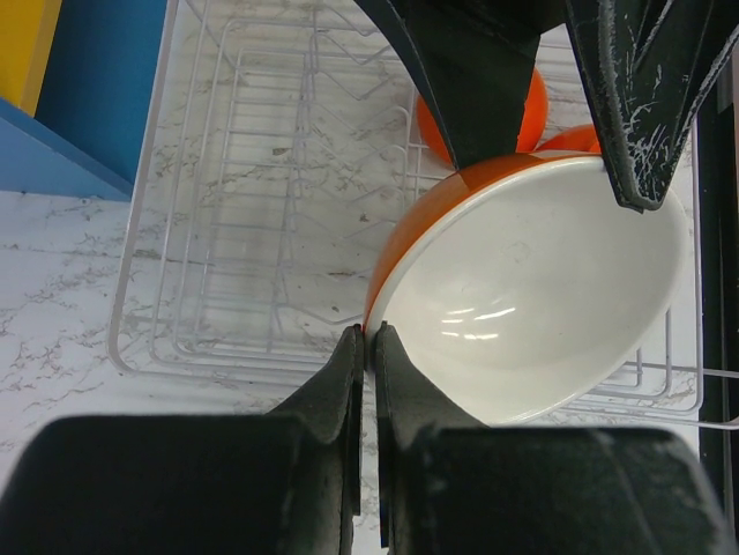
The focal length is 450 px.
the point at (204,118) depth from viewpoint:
423 mm
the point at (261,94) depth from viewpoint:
426 mm
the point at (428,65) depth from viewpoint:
167 mm
